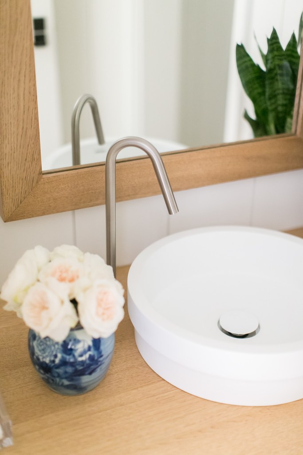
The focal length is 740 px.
Input: Camera distance of the sink drain stopper? Report lengths in m.
Output: 1.22
Input: Camera distance of the curved faucet spout at (112, 188)? Report lengths in m.
Output: 1.15
Input: Camera distance of point (162, 48)? Report lengths in m.
Output: 1.30
Input: Camera distance of the blue and white ceramic vase at (71, 361)? Report lengths in m.
Output: 1.03
Input: Camera distance of point (227, 317)? Report lengths in m.
Output: 1.24
